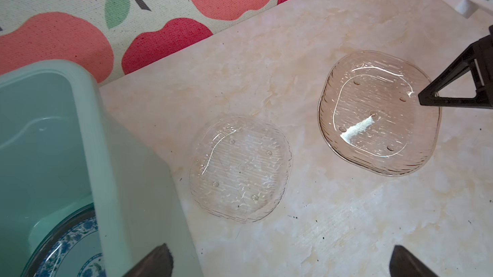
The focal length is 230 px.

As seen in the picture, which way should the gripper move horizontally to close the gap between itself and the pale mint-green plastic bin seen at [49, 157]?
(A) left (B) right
A

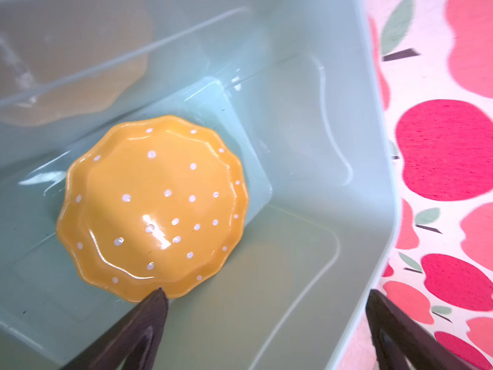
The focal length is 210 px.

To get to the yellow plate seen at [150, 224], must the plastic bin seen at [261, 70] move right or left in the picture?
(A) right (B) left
B

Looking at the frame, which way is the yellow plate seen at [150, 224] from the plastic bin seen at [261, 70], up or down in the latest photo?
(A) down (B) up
A

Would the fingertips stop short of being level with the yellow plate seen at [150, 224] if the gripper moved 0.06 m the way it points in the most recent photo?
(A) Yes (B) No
A

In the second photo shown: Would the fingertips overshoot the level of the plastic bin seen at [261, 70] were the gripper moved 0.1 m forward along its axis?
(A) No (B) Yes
A

